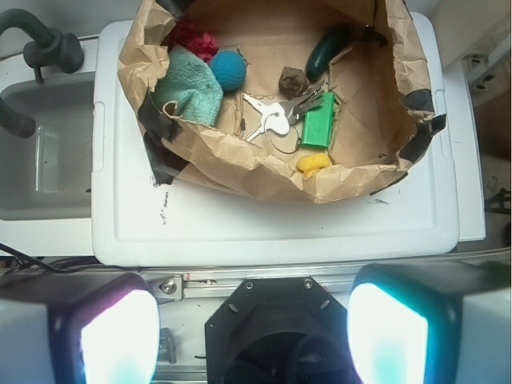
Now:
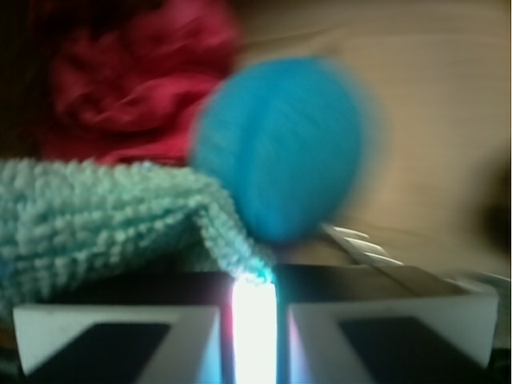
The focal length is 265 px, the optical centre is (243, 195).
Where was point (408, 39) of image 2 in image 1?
[272, 38]
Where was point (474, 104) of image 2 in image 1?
[288, 56]
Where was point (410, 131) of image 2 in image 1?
[271, 64]
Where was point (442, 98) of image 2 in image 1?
[280, 55]
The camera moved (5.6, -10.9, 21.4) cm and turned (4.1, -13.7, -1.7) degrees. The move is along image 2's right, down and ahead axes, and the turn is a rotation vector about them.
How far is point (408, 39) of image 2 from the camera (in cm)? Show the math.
Match in image 1: (272, 38)
Lens distortion: too large to triangulate
Depth ≈ 8.2 cm
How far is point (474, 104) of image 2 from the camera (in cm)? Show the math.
Match in image 1: (288, 56)
Lens distortion: too large to triangulate
Depth ≈ 7.5 cm
